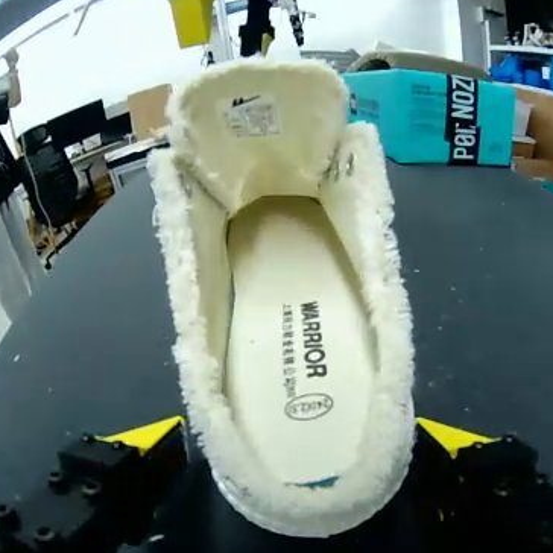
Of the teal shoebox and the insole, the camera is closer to the insole.
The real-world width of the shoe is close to 7.7 centimetres.
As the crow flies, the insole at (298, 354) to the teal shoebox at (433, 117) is 43.4 centimetres.
